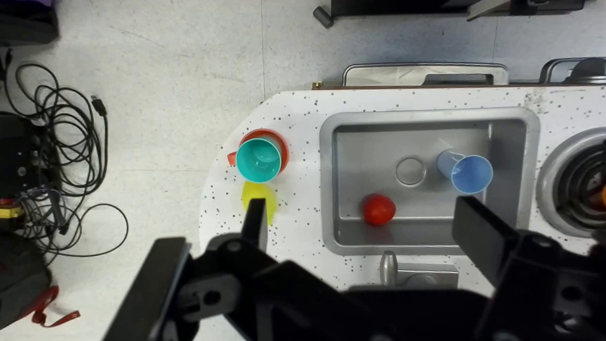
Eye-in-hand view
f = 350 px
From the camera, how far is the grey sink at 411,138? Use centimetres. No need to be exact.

The depth is 47 centimetres.

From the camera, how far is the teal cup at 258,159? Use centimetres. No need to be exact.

The depth is 42 centimetres.

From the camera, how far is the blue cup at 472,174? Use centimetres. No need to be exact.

The depth is 41 centimetres.

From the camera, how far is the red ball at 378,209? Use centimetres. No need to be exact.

The depth is 47 centimetres.

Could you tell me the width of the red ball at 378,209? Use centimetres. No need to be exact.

My estimate is 5 centimetres.

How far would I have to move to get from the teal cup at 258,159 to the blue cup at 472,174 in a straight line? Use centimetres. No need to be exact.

It's about 25 centimetres.

